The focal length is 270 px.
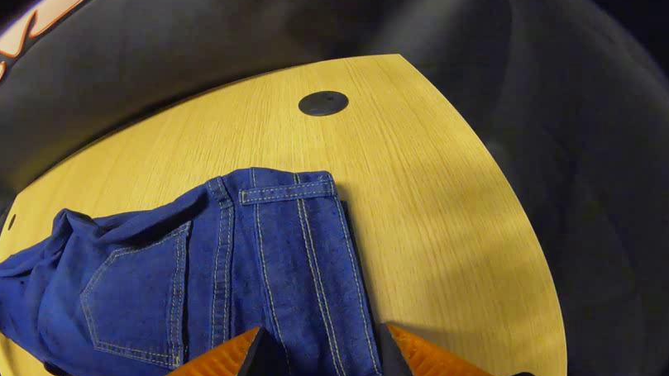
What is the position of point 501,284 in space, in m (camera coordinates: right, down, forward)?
(0.112, 0.067, 0.139)

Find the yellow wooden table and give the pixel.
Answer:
(450, 237)

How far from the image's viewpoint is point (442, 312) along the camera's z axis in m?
0.133

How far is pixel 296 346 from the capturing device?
0.105 metres

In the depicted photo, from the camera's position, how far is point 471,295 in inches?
5.42

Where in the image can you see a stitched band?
(287, 192)

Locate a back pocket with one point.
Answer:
[136,295]

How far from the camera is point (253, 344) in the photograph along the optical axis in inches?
3.76

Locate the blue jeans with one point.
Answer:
[251,270]

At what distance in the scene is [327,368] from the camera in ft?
0.327

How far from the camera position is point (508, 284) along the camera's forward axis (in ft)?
0.456

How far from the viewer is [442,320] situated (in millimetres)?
130

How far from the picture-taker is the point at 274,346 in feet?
0.343

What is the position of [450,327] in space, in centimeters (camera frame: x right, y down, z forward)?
(7.1, 9.1, 12.7)
